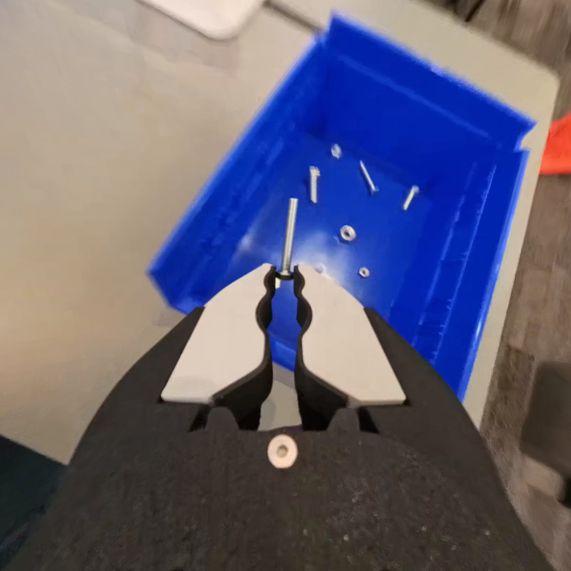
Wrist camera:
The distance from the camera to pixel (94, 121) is 10.6 in.
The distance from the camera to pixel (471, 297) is 7.2 in.
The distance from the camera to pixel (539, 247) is 47.3 in.
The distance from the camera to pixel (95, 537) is 1.5 in.
